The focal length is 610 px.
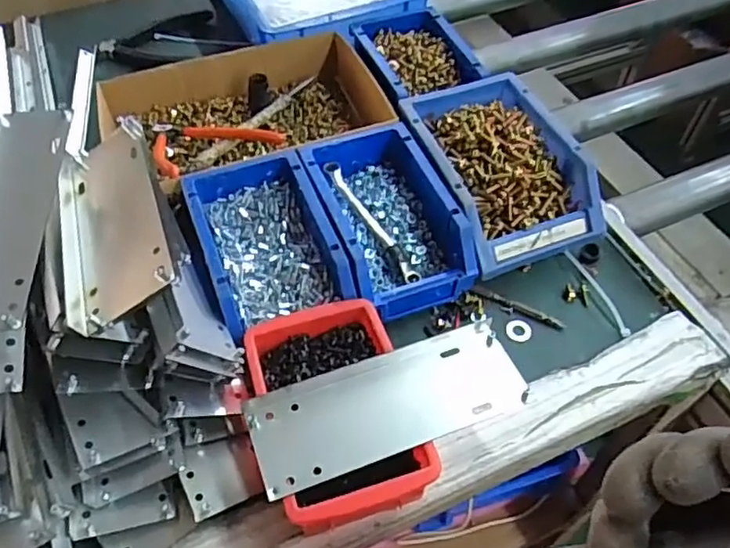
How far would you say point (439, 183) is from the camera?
0.507 metres

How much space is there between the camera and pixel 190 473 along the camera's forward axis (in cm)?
41.4

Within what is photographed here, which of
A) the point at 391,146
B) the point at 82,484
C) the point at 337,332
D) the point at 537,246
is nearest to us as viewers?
the point at 82,484

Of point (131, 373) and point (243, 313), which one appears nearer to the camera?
point (131, 373)

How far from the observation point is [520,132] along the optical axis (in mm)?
544

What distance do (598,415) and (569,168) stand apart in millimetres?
213

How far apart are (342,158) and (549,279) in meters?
0.219

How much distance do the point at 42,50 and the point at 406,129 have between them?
499 mm

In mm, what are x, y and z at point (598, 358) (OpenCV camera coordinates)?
(185, 68, 485)

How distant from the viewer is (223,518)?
0.411m

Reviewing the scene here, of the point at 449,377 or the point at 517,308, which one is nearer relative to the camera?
the point at 449,377

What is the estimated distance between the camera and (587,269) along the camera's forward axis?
53.9 cm

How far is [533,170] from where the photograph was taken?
1.741 ft

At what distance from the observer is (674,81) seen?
2.562 ft

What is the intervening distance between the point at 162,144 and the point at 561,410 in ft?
1.398

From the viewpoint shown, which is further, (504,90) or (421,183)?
(504,90)

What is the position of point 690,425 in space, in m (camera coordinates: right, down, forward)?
(0.292, 0.136, 0.547)

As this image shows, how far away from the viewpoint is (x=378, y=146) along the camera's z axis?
569mm

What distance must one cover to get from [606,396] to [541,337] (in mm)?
68

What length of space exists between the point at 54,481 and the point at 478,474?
0.899 feet

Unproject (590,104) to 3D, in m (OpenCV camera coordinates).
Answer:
(0.282, -0.213, 0.765)

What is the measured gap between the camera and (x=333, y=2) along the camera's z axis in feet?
2.415

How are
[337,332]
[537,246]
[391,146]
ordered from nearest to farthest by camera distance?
[337,332] < [537,246] < [391,146]
